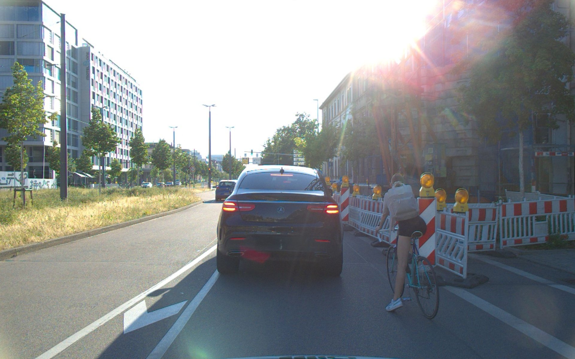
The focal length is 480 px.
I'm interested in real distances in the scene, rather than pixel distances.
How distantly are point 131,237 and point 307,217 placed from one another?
6.90 meters

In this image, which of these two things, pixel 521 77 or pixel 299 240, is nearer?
pixel 299 240

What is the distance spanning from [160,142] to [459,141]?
128ft

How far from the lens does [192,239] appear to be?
12.1m

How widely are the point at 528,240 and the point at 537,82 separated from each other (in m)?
3.89

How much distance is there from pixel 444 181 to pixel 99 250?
11.2m

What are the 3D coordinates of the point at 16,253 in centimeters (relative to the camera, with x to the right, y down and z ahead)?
(-516, 138, 906)

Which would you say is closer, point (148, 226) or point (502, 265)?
point (502, 265)

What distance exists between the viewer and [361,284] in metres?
7.19

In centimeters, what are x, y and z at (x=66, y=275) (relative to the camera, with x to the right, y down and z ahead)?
(-353, 147, 756)

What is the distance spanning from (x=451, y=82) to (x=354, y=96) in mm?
34690

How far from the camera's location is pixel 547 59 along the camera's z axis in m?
11.3

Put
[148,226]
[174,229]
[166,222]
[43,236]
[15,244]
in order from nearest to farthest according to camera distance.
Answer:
[15,244], [43,236], [174,229], [148,226], [166,222]

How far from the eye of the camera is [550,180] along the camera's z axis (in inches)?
674

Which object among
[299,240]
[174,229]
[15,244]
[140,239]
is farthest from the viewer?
[174,229]

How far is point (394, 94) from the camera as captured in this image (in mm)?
15078

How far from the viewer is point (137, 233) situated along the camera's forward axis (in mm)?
13175

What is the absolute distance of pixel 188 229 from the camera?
14583 millimetres

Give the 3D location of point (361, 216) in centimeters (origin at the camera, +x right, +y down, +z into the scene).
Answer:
(198, 107, 1370)

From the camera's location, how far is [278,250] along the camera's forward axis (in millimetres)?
6999

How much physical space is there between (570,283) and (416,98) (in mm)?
8319

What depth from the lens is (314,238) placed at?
22.8 feet

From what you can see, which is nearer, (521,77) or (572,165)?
(521,77)
